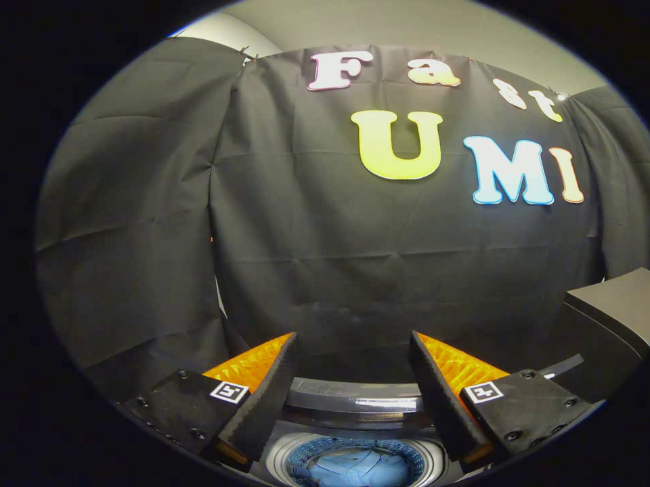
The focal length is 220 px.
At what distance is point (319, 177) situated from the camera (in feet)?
2.253

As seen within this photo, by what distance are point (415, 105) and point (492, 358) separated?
1.247 metres

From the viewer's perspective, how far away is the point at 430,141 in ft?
2.096

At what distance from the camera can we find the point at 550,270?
1.705 feet

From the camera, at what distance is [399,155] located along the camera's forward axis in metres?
0.672

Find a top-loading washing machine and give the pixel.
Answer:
[354, 399]

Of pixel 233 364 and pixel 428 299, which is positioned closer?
pixel 233 364

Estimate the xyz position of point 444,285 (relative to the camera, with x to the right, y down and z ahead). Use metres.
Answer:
(0.403, 0.165, 0.664)

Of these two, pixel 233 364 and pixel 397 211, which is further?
pixel 397 211

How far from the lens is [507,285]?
0.596 metres

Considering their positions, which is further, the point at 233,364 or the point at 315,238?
the point at 315,238

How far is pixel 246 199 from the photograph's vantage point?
2.173ft

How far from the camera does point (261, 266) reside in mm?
683

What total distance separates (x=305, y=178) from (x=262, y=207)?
6.75 inches

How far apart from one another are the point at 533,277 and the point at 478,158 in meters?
0.568

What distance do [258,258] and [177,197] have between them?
34.2 cm

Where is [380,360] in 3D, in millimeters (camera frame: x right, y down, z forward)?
(196, 510, 714)

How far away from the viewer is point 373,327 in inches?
27.86
